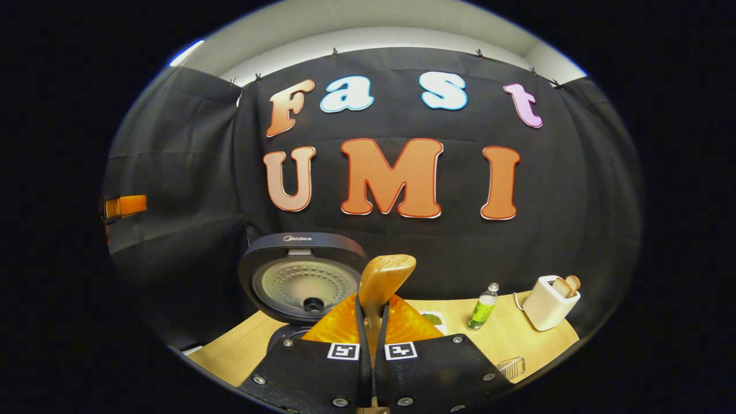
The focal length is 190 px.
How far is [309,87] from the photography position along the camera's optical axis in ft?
2.233

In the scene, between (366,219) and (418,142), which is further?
(366,219)

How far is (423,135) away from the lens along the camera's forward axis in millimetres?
598

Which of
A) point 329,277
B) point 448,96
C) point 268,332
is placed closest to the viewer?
point 329,277

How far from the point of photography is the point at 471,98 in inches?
20.57

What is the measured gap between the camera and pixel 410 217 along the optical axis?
25.69 inches

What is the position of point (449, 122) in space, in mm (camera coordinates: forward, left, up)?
(565, -301, 373)

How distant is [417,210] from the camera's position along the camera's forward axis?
64.2 centimetres

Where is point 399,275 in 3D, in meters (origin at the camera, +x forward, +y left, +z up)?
(0.109, -0.020, -0.046)

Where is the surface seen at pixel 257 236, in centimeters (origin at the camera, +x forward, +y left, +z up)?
(92.7, 65.1, -17.0)

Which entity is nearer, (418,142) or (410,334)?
(410,334)

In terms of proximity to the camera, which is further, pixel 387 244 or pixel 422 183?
pixel 387 244

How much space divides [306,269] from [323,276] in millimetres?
31

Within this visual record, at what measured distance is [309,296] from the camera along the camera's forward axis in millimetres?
296

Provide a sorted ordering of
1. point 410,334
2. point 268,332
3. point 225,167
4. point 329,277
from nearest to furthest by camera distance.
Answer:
1. point 410,334
2. point 329,277
3. point 268,332
4. point 225,167

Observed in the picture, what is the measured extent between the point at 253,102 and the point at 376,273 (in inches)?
49.62

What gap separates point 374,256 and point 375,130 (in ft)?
1.826

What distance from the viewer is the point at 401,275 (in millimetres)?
109

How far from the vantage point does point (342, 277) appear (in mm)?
277

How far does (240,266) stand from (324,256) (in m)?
0.141

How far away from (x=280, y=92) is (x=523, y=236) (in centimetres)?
141.8

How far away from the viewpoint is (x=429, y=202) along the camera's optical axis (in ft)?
2.053

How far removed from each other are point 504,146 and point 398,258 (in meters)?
0.721
